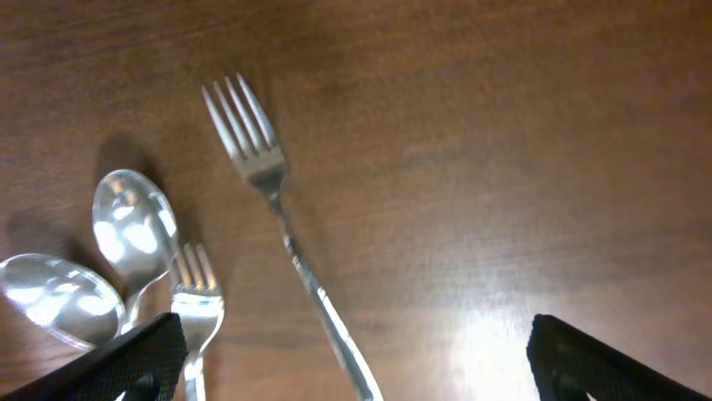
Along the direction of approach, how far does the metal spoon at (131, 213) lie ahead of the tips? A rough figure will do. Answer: ~9 centimetres.
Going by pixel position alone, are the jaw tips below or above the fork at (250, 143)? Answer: Below.
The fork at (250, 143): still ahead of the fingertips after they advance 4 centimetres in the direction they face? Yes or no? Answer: Yes.
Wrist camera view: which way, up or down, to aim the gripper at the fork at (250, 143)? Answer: Up.
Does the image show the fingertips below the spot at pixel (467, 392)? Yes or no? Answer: No.
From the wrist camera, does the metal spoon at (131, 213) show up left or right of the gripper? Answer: Left.
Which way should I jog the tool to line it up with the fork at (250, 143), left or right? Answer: Left.
